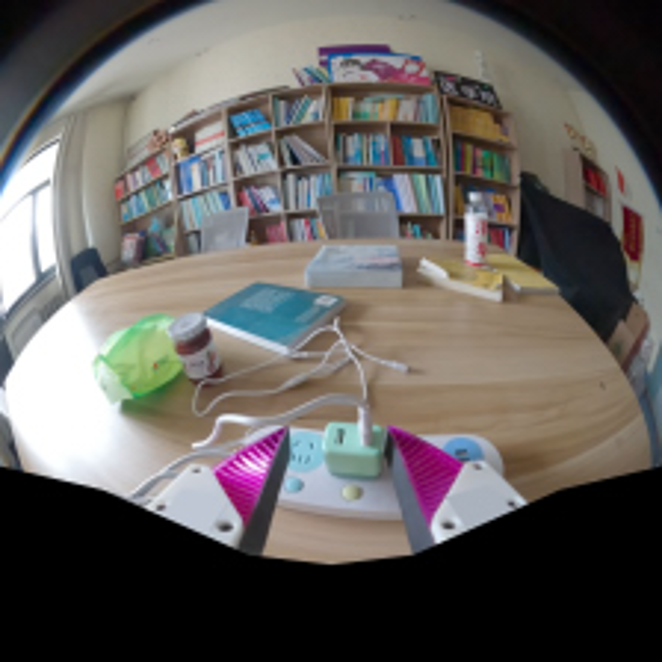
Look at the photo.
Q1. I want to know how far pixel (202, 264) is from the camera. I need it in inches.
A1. 35.4

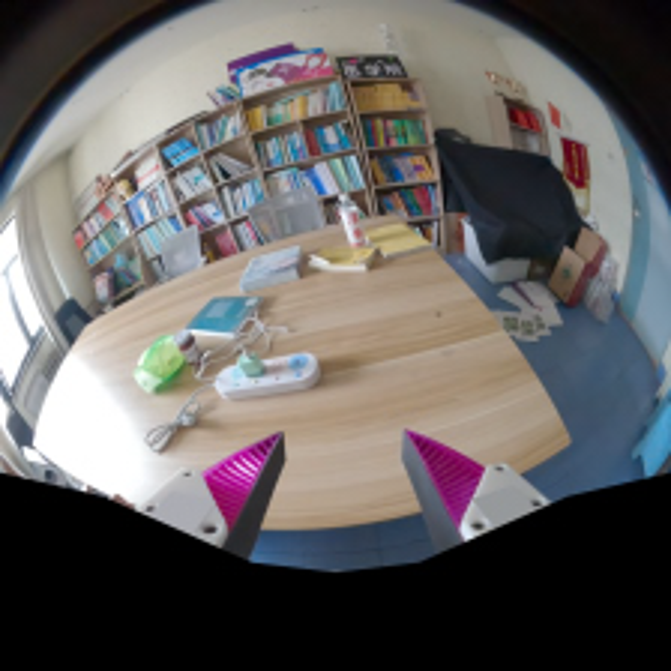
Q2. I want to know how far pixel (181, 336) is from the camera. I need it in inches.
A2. 23.3

